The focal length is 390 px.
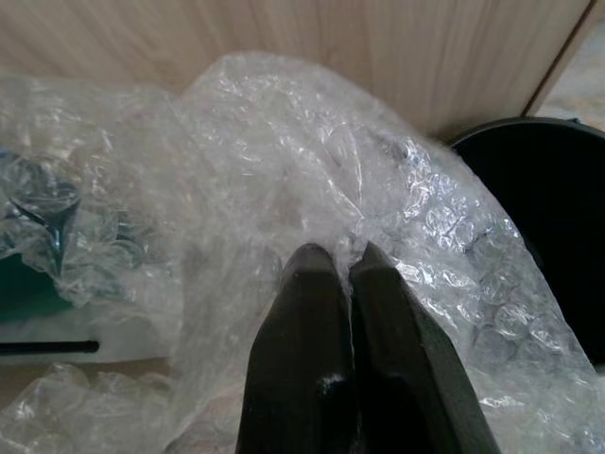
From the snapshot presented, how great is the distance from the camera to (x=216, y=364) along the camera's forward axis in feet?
0.375

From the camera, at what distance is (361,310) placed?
7.0 cm

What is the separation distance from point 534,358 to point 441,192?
6.0cm

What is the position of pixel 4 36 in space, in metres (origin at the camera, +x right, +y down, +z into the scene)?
(-0.206, -0.131, 0.261)

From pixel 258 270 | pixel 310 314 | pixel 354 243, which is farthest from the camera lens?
pixel 258 270

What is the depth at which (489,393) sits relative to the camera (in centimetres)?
10.7

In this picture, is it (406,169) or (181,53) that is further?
(181,53)

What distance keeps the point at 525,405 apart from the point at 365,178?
0.078m

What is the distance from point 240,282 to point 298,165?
0.039 metres

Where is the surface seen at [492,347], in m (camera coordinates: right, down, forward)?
(0.057, 0.037, 0.118)

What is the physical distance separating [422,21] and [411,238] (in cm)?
29.6

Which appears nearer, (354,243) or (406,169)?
(354,243)

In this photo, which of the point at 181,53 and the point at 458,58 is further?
the point at 458,58

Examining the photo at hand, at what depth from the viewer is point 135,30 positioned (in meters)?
0.278

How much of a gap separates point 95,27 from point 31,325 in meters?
0.851

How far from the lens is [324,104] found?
125mm

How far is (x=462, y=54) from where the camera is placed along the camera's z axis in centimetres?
38.0

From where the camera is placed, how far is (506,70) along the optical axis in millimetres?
419

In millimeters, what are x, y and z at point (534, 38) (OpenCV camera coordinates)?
(230, -191, 383)

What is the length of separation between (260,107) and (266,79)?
1.3cm

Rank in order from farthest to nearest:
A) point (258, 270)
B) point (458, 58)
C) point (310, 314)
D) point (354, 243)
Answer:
point (458, 58)
point (258, 270)
point (354, 243)
point (310, 314)

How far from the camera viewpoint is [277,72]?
133 mm

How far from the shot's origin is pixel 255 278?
11.2 centimetres
